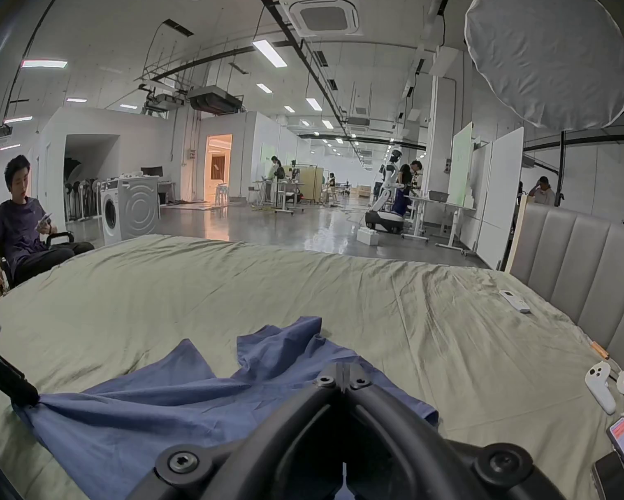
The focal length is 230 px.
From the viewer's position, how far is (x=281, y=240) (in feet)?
10.79

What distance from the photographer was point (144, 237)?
3.653ft

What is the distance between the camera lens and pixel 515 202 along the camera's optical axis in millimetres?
1809

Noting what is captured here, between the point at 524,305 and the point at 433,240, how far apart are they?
3.60m

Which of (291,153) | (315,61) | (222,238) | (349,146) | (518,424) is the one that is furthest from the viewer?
(291,153)

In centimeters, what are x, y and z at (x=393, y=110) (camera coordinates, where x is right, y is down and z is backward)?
(256.2, -479.3, -670.3)

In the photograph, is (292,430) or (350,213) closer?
(292,430)

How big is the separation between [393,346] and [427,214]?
17.415ft

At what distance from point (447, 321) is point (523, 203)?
0.79 metres

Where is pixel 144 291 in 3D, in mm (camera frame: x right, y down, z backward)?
(-472, 104, -547)

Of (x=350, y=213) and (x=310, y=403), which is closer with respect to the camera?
(x=310, y=403)

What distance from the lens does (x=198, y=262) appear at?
2.592 ft

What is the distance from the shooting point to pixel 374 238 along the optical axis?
10.182ft

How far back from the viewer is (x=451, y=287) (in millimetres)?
669

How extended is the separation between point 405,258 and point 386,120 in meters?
6.28

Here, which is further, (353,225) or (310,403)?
(353,225)

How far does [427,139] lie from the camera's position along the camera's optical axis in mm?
5108

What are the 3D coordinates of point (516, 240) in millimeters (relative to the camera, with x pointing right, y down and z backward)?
(920, -63, -781)

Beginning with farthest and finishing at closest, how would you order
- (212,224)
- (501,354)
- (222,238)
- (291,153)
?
(291,153) → (212,224) → (222,238) → (501,354)

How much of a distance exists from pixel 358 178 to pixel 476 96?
180.45 inches

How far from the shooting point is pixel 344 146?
718.7 centimetres

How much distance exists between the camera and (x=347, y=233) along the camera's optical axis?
3.85 meters

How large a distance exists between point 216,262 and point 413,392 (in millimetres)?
735
